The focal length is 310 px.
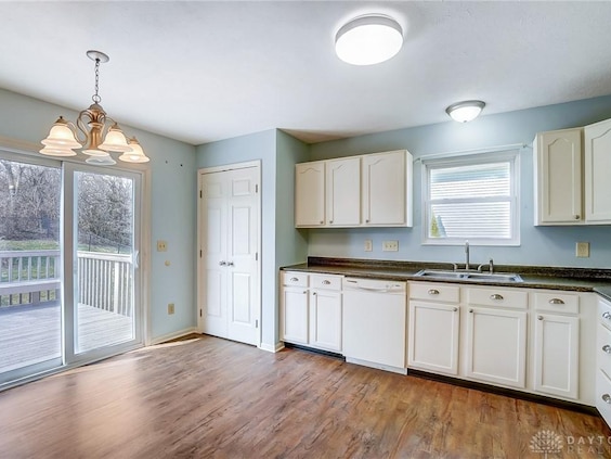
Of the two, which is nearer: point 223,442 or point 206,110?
point 223,442

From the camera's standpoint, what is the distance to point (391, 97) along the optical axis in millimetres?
2650

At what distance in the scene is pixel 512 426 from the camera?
2.09 metres

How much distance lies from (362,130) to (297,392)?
2724 millimetres

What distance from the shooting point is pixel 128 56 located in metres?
2.03

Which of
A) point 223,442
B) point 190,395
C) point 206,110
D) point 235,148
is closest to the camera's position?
point 223,442

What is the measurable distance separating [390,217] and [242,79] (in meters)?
1.90

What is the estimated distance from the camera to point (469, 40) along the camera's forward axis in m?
1.86

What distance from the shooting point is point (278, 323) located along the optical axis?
3.51 metres

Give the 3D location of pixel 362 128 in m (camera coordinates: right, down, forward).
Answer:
(0.63, -1.12, 3.47)

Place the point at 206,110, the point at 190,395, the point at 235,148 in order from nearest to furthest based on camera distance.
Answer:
the point at 190,395, the point at 206,110, the point at 235,148

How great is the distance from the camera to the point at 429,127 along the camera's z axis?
3.33 m

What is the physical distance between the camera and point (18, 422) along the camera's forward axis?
2.09 m

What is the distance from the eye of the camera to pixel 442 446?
1900mm

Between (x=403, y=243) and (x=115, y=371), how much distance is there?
312 centimetres

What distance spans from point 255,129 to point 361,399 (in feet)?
9.30

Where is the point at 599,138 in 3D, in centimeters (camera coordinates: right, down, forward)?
(220, -68, 236)

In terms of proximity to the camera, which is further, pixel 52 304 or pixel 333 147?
pixel 333 147

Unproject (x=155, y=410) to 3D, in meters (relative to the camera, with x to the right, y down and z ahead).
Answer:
(-1.09, 1.31, 2.26)

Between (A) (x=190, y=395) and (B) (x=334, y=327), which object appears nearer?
(A) (x=190, y=395)

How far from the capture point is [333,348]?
3221 mm

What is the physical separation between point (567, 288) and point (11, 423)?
3.95 meters

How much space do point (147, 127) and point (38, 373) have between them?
2539mm
